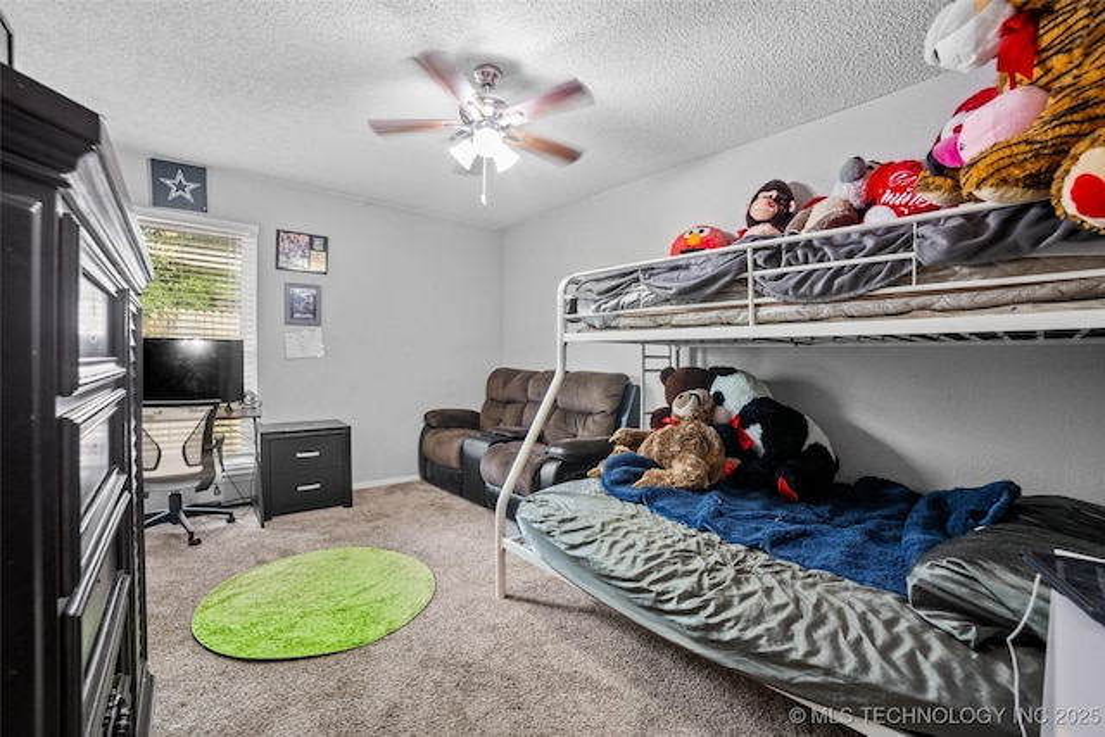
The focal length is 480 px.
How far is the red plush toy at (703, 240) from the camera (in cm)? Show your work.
Edges: (669, 247), (737, 235)
True size ≈ 36.3 cm
Size in pixels = √((737 − 669)² + (247 − 235)²) = 69 px
Distance from the camera = focal length × true size / size in pixels = 480 × 36.3 / 69 = 252.5 cm
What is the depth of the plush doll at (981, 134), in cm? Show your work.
Edges: (1031, 85), (926, 201)
True size ≈ 38.1 cm
Size in pixels = √((1031 − 926)² + (201 − 85)²) = 156 px
Distance from the camera = focal length × true size / size in pixels = 480 × 38.1 / 156 = 117.2 cm
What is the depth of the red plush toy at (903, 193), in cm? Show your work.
Edges: (868, 208), (939, 208)
True size ≈ 29.2 cm
Size in pixels = 939 − 868 = 71 px
Distance from the camera = focal length × true size / size in pixels = 480 × 29.2 / 71 = 197.4 cm
